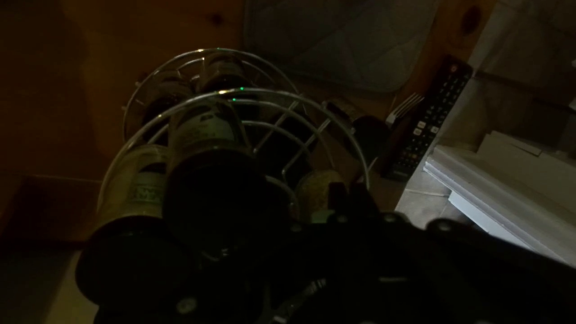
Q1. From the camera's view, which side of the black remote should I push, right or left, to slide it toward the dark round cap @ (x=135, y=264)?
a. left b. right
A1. b

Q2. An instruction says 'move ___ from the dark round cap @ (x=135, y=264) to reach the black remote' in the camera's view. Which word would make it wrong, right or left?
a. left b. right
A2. a

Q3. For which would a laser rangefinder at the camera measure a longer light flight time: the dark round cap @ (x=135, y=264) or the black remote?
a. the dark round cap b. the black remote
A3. b

